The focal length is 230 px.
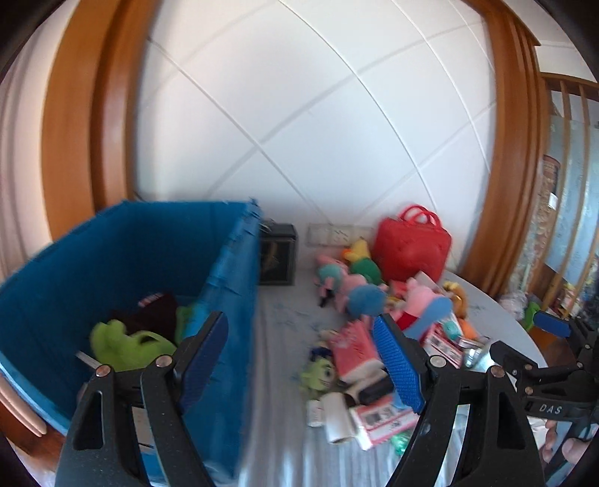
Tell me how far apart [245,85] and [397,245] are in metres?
0.704

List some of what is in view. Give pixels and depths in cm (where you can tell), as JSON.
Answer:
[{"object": "small green monster plush", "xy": [318, 375], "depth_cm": 41.6}, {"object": "green plush frog", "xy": [127, 345], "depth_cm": 27.4}, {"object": "blue crate", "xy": [231, 322]}]

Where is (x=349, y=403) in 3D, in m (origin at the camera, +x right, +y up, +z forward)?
(0.100, -0.297, 0.375)

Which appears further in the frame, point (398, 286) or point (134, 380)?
point (398, 286)

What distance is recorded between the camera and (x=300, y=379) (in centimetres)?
44.3

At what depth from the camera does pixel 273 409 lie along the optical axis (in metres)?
0.369

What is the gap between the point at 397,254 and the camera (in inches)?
28.66

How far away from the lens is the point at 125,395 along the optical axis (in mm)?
55

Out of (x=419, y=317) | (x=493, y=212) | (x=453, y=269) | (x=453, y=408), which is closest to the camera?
(x=453, y=408)

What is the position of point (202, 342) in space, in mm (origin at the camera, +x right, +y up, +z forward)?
(-41, -38, 86)

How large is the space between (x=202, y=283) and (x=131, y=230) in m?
0.255

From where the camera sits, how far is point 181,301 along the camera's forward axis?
0.594m

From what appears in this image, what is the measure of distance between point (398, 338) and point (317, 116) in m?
0.711

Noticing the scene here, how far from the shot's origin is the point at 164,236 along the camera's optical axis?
0.534 metres

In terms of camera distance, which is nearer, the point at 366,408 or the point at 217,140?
the point at 366,408

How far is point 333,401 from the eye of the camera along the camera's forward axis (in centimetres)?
37.5

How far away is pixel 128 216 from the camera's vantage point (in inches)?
19.41

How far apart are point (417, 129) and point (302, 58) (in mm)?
475
